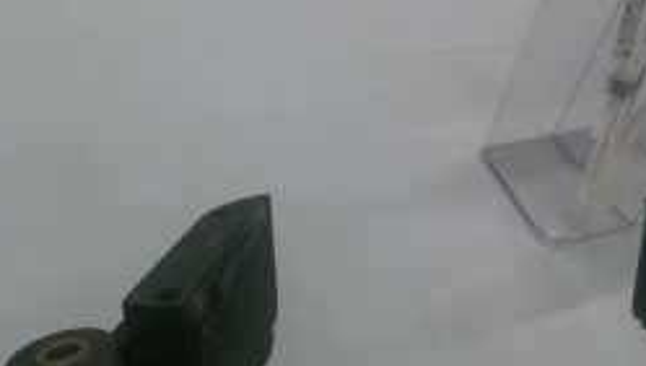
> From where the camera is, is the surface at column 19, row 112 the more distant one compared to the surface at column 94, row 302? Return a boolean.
true
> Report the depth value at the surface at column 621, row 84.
Roughly 6.5 inches from the viewpoint.
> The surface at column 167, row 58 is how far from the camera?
Somewhere near 10.7 inches.
